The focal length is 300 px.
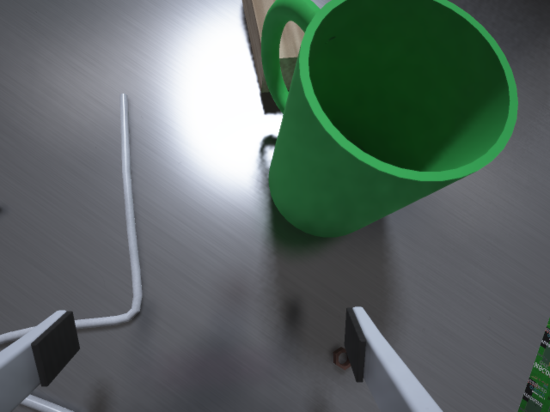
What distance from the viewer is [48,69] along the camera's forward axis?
19.7 centimetres

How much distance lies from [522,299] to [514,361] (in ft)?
0.13

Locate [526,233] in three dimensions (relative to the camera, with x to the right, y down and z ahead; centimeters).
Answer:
(17.1, 1.8, 20.6)

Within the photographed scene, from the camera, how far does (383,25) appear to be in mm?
123

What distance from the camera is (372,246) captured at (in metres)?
0.19

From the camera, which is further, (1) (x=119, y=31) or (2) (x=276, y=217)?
(1) (x=119, y=31)

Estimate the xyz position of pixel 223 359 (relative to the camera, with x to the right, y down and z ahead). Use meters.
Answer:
(-0.028, 0.083, 0.165)

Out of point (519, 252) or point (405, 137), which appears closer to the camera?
point (405, 137)

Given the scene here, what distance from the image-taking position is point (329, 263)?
0.18 metres

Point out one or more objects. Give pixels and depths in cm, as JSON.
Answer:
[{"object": "nut", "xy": [336, 359], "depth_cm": 16.6}, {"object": "mug", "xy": [385, 104], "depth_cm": 16.3}, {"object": "block", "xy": [287, 41], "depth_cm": 18.6}]

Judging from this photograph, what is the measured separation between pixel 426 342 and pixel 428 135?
12.1cm

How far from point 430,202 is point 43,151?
0.812ft

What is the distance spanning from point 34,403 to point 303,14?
0.706 ft

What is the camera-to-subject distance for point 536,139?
22.8cm

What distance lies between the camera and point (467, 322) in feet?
0.61

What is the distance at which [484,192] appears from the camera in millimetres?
211

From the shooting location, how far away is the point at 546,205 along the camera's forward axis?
8.41 inches

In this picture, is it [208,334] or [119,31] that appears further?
[119,31]
